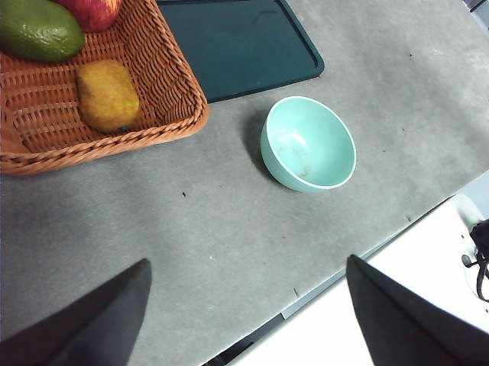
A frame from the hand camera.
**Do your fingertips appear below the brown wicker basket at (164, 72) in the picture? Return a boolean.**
true

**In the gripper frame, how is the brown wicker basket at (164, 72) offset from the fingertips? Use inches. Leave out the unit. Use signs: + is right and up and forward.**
[-3.6, 2.1, 10.9]

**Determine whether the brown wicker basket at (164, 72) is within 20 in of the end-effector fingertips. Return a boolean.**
true

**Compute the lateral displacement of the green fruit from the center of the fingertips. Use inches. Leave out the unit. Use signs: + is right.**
-7.5

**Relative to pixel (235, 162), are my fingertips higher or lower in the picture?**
lower

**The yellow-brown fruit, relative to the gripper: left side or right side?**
left

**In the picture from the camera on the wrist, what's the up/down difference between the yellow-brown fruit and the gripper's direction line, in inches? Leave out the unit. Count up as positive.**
1.4

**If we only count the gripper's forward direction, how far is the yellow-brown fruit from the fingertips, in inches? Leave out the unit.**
8.9

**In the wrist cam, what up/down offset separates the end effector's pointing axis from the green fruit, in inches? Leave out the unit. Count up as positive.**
3.5

